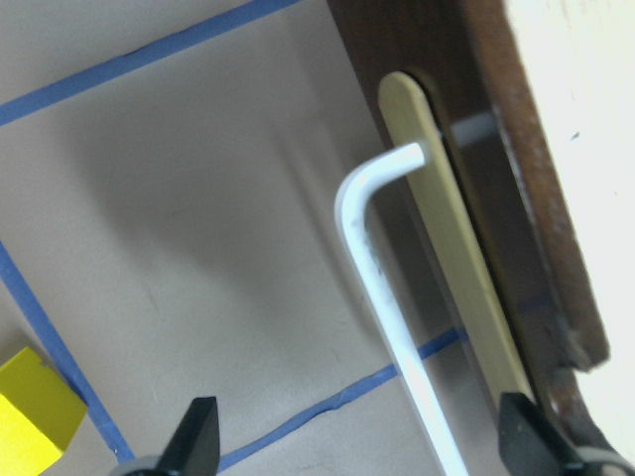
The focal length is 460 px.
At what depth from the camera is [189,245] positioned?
10.70 inches

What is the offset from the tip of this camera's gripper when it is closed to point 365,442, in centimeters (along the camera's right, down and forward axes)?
(1.8, 8.1, 15.3)

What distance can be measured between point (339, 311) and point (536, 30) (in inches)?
7.43

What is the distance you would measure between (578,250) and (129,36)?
0.808 feet

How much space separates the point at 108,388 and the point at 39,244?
92 millimetres

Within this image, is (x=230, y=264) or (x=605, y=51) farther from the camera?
(x=230, y=264)

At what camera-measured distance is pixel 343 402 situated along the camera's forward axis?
1.002 ft

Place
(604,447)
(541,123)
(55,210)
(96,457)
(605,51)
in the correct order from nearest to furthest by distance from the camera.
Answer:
(541,123), (604,447), (605,51), (55,210), (96,457)

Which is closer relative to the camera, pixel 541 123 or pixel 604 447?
pixel 541 123

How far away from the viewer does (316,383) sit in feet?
0.984

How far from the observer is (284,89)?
27.4cm

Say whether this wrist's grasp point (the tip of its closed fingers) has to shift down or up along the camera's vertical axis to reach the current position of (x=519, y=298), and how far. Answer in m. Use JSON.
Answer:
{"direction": "up", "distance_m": 0.040}

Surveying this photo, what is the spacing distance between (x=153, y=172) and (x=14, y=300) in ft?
0.342

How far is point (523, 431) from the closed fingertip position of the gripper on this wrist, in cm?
5.5

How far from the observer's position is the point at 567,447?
0.366 feet

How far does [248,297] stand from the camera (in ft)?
0.929

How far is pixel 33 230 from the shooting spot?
0.827ft

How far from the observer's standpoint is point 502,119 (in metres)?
0.107

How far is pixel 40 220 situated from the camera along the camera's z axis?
0.828 ft

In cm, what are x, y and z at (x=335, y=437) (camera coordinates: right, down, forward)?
(1.0, 13.2, 30.7)

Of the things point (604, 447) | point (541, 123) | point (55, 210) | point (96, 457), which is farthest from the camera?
point (96, 457)

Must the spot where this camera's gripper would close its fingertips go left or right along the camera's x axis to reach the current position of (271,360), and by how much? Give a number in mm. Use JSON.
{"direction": "left", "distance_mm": 43}

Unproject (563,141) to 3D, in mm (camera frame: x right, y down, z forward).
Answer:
(98, -40, 185)

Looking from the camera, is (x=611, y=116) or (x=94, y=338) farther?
(x=94, y=338)

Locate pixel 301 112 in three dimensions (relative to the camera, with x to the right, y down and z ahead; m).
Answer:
(-0.011, -0.077, 0.278)

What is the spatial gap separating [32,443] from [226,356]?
0.107 m
